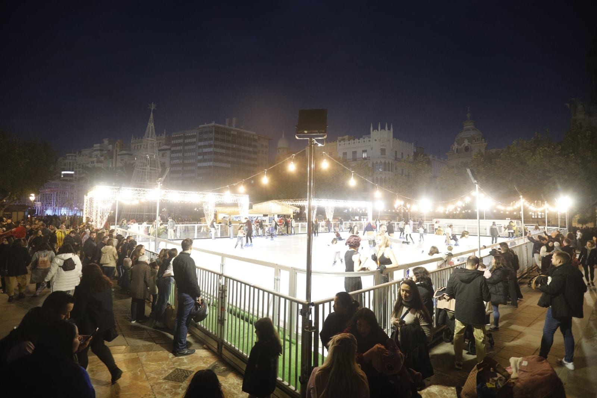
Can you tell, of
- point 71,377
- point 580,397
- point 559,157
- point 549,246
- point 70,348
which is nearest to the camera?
point 71,377

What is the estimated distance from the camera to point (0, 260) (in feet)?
24.4

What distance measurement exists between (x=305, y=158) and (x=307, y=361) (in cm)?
5013

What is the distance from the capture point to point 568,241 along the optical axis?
8406 mm

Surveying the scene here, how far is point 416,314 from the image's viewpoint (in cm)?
323

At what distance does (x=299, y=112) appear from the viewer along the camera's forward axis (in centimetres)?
386

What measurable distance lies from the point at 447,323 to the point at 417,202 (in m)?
38.9

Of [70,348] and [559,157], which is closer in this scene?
[70,348]

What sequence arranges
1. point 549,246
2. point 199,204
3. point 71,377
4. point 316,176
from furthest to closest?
point 199,204, point 316,176, point 549,246, point 71,377

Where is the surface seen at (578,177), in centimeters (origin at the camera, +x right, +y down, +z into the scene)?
(2073, -156, 2255)

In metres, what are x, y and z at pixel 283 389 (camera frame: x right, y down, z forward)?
(-0.18, 2.21, 3.53)

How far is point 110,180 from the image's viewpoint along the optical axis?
60.7 m

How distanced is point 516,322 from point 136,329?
736 centimetres

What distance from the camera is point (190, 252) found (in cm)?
500

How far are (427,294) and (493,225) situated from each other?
22.5 m

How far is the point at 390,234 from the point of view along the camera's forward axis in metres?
23.4

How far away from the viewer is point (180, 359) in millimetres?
4391

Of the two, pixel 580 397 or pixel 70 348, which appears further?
pixel 580 397

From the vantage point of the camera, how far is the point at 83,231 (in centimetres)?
1380

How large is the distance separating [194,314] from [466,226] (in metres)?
31.6

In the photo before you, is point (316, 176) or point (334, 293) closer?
point (334, 293)

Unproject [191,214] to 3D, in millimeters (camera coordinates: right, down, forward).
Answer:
(-20119, 2995, 57438)

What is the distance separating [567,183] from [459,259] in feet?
77.7
